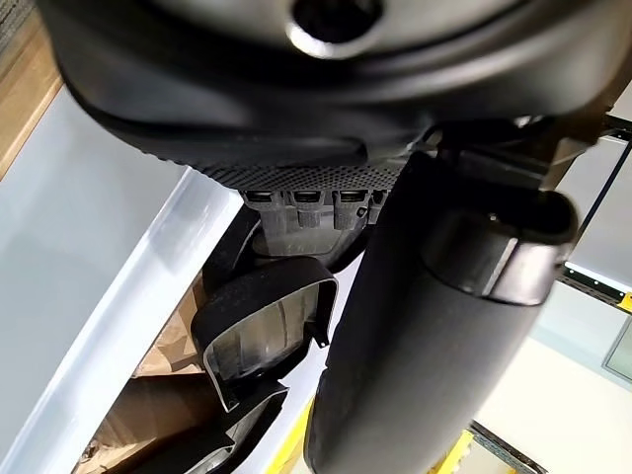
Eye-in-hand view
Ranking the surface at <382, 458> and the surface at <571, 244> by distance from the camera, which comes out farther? the surface at <382, 458>
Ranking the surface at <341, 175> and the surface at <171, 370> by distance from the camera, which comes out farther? the surface at <171, 370>
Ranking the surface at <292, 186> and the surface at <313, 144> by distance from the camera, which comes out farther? the surface at <292, 186>
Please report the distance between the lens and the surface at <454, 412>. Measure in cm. 6.5 centimetres
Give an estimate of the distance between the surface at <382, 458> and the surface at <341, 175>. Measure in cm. 7.3 centimetres
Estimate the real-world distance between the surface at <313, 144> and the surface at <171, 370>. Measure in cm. 34.7 centimetres
